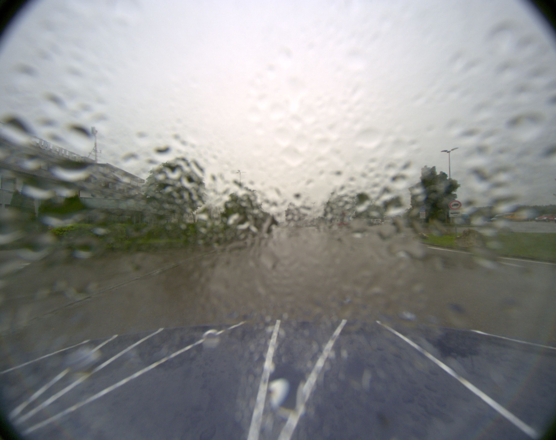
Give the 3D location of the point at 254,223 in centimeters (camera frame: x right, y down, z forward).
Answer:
(-292, 14, 2272)

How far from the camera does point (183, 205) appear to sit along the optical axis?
17001mm

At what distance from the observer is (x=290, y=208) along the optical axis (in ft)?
216

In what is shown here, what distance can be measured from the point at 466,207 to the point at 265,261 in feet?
122

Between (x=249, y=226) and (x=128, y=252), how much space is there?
1203 cm

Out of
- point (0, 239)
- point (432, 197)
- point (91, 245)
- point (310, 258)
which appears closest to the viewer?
point (310, 258)

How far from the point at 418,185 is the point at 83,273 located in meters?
32.3

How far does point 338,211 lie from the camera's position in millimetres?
34550

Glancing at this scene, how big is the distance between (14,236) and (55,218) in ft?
8.30

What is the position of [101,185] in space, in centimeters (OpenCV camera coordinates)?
(-2723, -560, 3001)

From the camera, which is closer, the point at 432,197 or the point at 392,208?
the point at 432,197

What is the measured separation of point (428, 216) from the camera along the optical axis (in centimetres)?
2550

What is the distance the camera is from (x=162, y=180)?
16363 millimetres

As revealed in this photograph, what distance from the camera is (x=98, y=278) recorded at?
607 centimetres

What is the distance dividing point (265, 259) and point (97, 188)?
1293 inches

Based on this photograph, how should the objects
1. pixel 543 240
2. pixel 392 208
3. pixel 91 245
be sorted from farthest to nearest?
1. pixel 392 208
2. pixel 543 240
3. pixel 91 245

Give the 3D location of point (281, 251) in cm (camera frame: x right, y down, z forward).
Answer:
(12, 156, 1039)

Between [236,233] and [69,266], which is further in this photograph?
[236,233]

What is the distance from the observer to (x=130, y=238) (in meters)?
14.5

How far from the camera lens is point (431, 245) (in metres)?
10.3

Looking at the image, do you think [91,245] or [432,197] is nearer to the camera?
[91,245]

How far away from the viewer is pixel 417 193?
26.1 meters

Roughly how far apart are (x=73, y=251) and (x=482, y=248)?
58.6 feet
